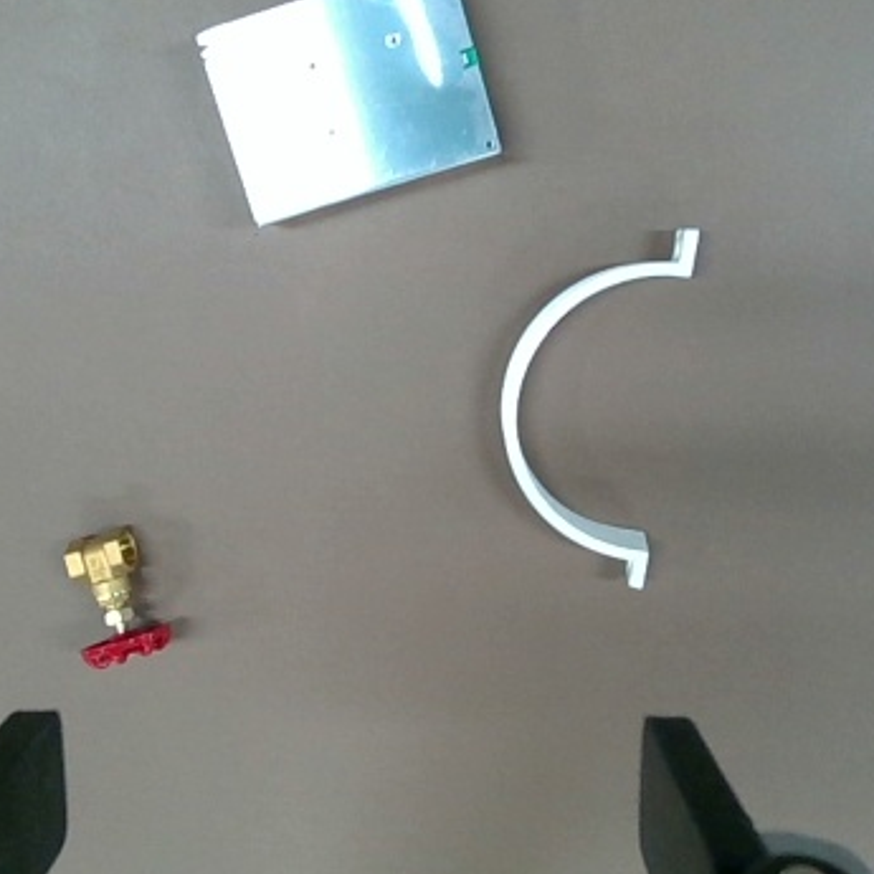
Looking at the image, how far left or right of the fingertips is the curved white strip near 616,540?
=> right: 12.3 cm
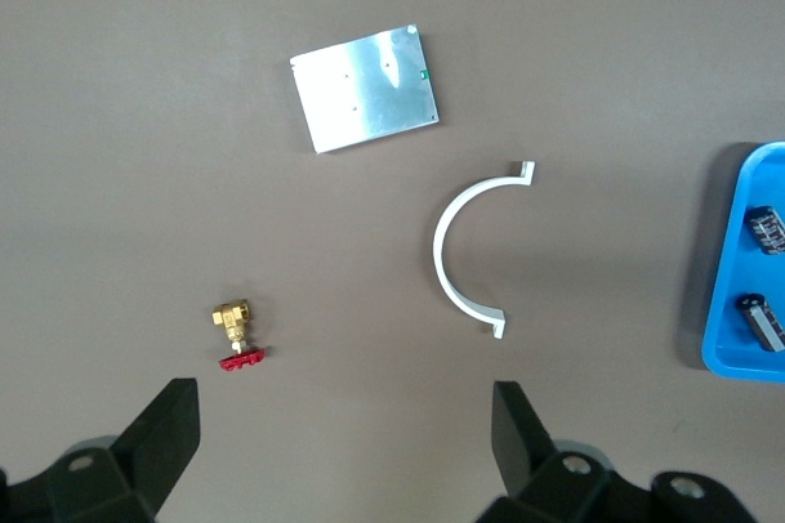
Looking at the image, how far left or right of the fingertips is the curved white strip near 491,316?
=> right: 13.8 cm
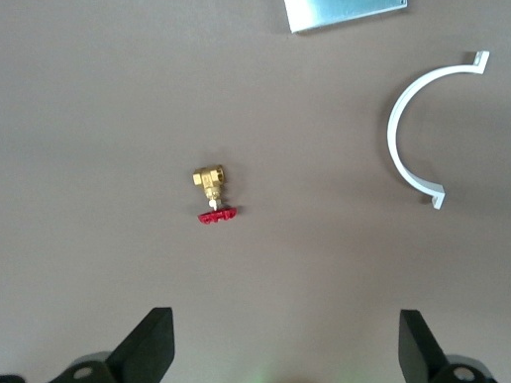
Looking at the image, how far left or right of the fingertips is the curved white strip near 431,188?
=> right: 16.7 cm
